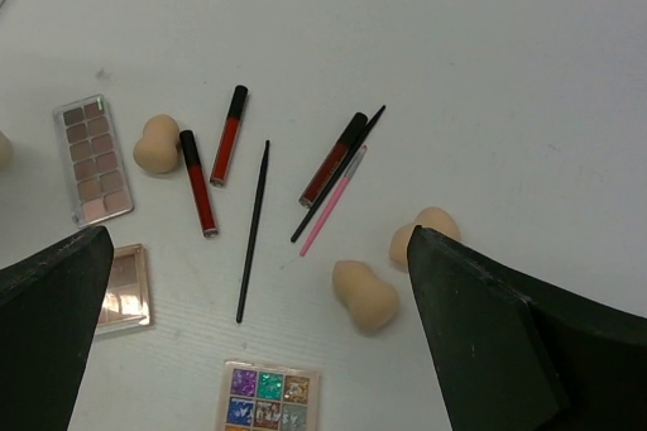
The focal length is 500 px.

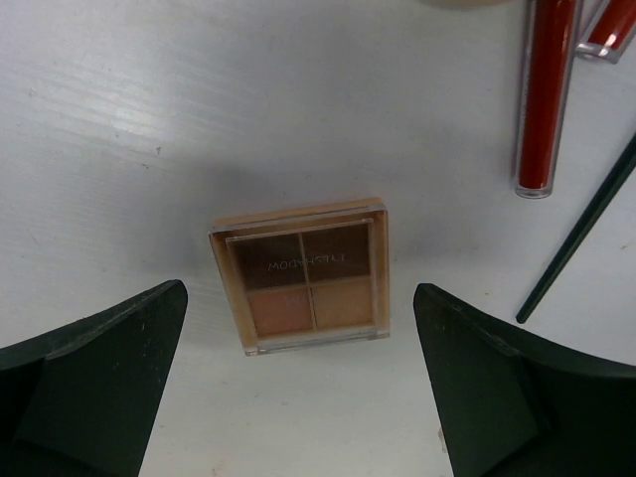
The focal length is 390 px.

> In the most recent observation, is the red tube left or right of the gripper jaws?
right
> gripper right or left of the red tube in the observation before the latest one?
right
